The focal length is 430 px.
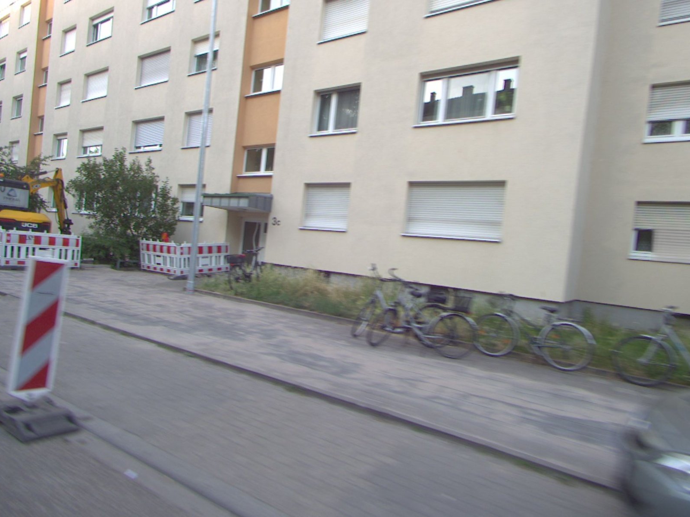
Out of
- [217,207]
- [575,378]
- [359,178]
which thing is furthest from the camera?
[217,207]

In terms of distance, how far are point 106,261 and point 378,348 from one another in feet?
38.5

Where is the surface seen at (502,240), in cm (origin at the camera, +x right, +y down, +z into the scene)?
(362, -39, 999)

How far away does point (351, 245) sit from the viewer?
12.2 metres

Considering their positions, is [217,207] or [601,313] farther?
[217,207]

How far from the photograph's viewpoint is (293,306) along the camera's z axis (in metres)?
9.64

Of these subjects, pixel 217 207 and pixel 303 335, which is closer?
pixel 303 335

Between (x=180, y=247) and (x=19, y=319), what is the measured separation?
9992 millimetres

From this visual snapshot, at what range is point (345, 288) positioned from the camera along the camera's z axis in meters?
10.4

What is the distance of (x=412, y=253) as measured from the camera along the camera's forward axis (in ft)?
36.7

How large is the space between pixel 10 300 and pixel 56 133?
1937 centimetres

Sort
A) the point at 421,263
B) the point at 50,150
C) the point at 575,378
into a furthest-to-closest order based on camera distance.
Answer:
1. the point at 50,150
2. the point at 421,263
3. the point at 575,378

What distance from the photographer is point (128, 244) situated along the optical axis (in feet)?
48.3

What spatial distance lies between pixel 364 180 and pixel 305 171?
219 cm

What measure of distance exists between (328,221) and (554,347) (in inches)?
300

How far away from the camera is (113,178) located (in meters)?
14.7

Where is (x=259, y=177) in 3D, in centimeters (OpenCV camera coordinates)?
(-299, -270, 1477)

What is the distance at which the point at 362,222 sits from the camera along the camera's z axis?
1205 centimetres

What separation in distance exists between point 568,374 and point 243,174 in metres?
12.3

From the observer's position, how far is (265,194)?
14613mm

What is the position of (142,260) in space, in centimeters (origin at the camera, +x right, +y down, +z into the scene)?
(-715, 5, 1474)

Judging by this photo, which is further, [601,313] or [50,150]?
[50,150]

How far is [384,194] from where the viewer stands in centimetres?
1172
